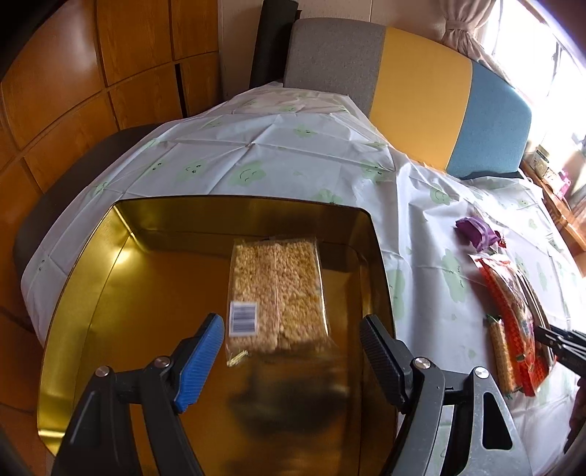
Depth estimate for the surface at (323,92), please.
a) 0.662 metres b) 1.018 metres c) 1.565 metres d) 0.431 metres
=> a)
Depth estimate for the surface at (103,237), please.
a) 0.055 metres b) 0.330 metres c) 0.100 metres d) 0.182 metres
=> d)
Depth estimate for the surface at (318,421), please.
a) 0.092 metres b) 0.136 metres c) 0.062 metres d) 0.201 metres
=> b)
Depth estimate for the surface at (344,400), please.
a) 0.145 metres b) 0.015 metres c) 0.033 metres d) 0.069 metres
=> a)
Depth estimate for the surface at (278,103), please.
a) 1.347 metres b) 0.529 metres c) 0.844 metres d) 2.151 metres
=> b)
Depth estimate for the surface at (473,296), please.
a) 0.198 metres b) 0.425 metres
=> a)
